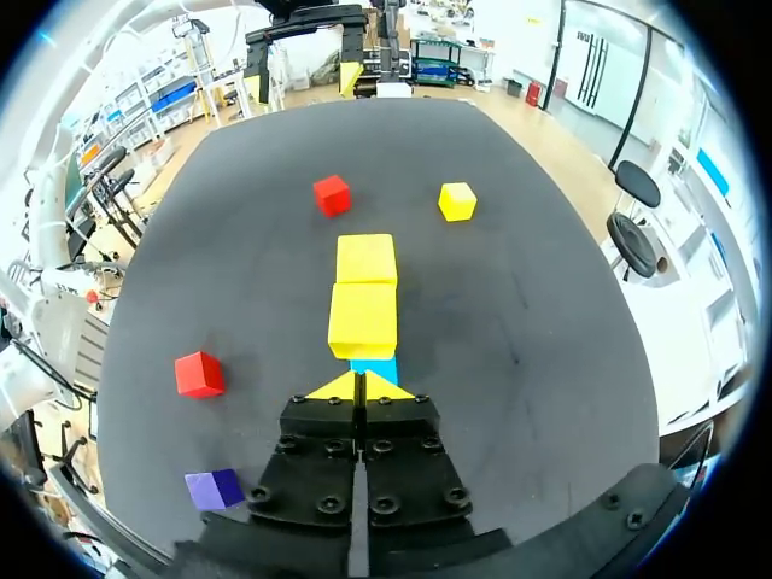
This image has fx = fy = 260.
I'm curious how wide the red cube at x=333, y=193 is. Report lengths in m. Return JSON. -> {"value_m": 0.036}
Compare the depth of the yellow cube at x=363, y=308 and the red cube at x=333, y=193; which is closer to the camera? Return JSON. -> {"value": "yellow cube"}
